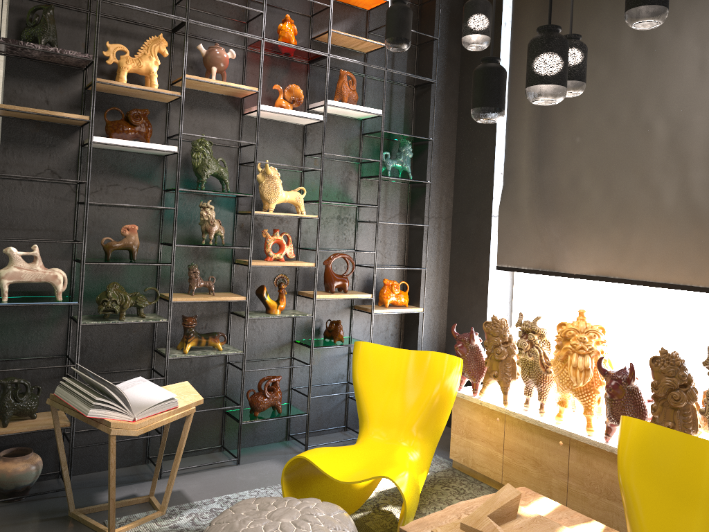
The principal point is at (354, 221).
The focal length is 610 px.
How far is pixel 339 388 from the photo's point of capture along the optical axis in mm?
4656

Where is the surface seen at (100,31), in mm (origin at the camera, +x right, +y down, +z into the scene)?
(-1514, -1133, 3653)

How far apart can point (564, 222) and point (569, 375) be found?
1220 mm

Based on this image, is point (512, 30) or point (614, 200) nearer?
point (614, 200)

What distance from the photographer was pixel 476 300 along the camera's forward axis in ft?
15.6

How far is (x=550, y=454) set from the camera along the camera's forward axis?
11.1 ft

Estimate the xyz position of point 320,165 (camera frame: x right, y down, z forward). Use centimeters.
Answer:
(-23, -39, 422)

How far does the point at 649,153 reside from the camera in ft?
12.0

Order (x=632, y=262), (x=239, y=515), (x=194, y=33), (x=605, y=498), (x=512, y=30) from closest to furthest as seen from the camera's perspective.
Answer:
(x=239, y=515), (x=605, y=498), (x=632, y=262), (x=194, y=33), (x=512, y=30)

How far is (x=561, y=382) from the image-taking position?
329 cm

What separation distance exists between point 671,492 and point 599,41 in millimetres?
2831

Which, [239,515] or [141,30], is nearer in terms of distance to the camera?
[239,515]

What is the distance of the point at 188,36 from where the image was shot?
395cm

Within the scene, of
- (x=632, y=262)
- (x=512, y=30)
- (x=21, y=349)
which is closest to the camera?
(x=21, y=349)

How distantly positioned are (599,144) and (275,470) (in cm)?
293

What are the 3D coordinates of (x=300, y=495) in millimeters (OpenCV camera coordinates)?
(-276, 1389, 3104)

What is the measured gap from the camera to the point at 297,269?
4421 millimetres

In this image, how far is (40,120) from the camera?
11.4 ft

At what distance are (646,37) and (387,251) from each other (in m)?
2.35

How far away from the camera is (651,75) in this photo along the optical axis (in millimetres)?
3676

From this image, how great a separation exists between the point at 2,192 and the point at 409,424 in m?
2.57

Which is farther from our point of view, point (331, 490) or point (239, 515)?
point (331, 490)

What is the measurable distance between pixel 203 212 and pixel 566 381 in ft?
7.57
